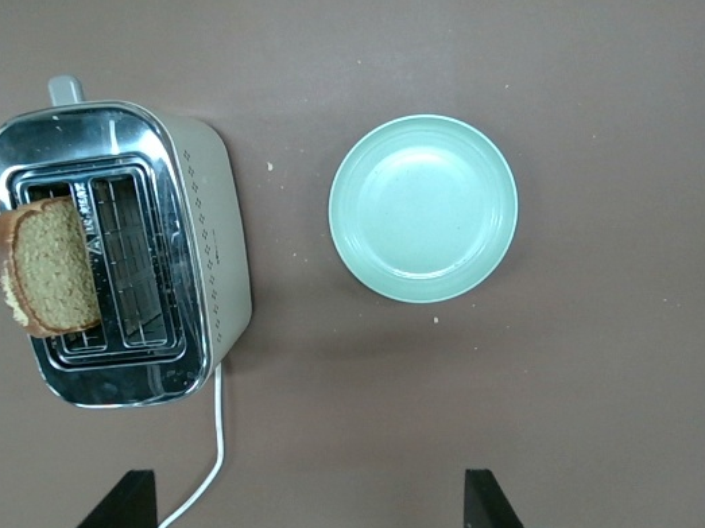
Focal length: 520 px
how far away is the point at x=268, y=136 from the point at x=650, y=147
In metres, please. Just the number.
0.408

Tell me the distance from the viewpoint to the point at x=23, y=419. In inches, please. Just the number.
25.2

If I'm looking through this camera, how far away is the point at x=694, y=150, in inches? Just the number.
22.1

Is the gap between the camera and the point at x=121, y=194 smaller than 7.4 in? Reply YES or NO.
NO

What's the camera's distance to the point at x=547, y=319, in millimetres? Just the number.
599

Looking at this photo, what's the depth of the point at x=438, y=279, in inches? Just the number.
22.8

